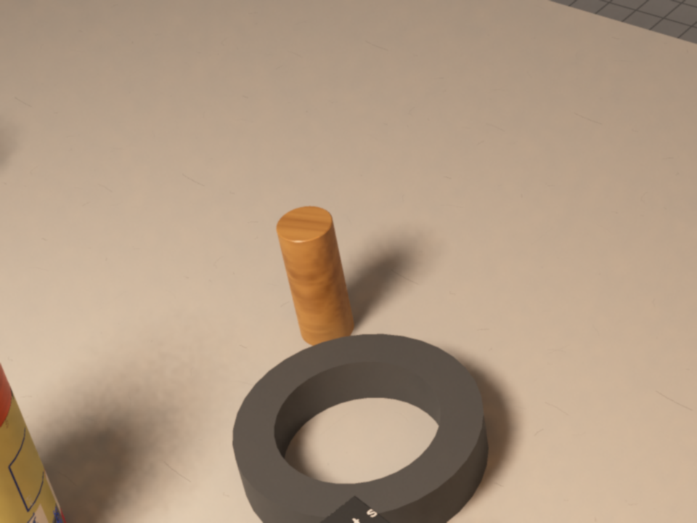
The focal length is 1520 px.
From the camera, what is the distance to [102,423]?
2.450 feet

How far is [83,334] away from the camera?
80.1 cm

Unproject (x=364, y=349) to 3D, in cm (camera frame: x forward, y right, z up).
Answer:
(72.3, 0.8, -4.2)

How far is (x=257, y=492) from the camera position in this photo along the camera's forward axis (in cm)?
66.5

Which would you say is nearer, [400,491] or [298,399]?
[400,491]

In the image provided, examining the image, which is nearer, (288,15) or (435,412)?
(435,412)

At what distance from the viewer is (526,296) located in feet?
2.53

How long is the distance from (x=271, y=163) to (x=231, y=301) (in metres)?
0.12

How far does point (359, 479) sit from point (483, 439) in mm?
61

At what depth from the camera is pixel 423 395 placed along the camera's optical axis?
71.1cm

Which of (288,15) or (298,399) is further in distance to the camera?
(288,15)

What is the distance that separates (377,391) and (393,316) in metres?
0.06

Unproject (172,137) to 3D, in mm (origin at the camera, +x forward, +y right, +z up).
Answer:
(932, -108, 76)

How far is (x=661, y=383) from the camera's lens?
709mm

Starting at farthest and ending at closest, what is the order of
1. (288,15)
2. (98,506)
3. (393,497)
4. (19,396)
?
(288,15)
(19,396)
(98,506)
(393,497)

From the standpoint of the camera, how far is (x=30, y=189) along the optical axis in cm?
91.2

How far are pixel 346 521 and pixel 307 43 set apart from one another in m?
0.48

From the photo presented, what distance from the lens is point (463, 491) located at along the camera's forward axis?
2.184 ft

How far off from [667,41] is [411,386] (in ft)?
1.09

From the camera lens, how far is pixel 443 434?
673 millimetres

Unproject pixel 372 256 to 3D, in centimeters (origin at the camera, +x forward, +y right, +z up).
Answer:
(81.4, 1.3, 0.3)

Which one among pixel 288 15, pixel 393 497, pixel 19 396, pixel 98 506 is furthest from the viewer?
pixel 288 15

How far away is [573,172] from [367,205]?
115mm
